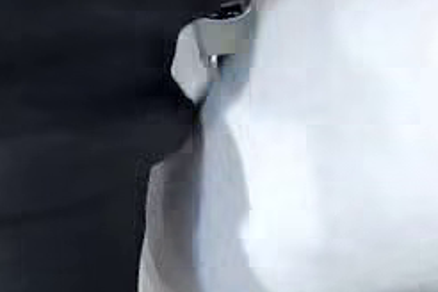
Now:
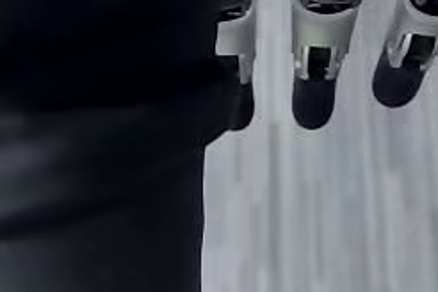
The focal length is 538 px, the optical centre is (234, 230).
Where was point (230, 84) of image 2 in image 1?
on the gripper
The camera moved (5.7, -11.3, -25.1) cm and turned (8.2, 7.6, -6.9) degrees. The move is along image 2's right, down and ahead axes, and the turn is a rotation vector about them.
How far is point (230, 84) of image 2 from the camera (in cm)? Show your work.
In image 1: it moves with the camera, so can't triangulate
Depth by eye ~ 7.5 cm
